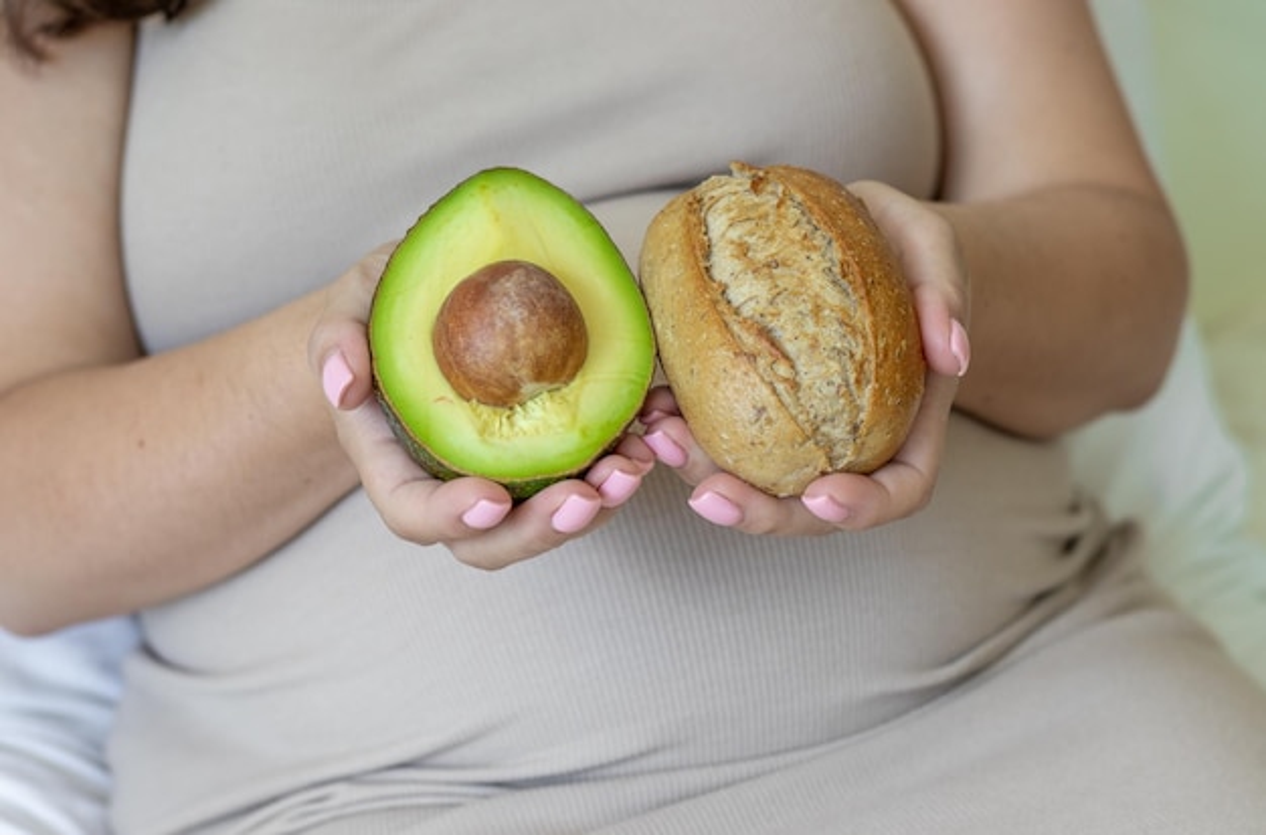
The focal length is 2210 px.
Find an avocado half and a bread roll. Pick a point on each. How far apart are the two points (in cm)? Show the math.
Avocado half: pixel (547, 415), depth ≈ 67.2 cm
Bread roll: pixel (781, 326), depth ≈ 68.5 cm
Gap in the image plane ≈ 7.7 cm
Depth gap = 68.5 - 67.2 = 1.3 cm
Total distance = √(gap in the image plane² + depth gap²) = √(7.7² + 1.3²) = 7.8 cm
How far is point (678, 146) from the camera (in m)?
0.858
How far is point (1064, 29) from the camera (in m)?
0.951
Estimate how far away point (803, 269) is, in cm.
69.1
